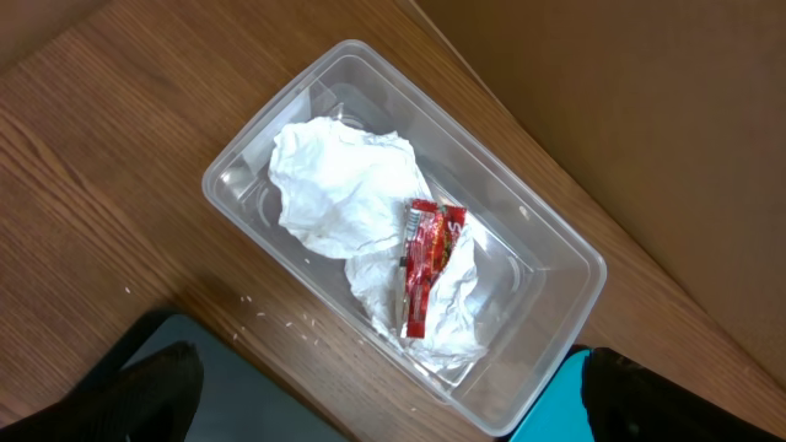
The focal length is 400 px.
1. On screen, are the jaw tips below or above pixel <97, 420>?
above
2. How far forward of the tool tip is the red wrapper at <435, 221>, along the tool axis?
28.7 centimetres
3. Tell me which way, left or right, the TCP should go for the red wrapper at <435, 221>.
right
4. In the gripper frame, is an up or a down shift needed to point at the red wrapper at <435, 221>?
down
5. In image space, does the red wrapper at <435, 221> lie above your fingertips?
yes
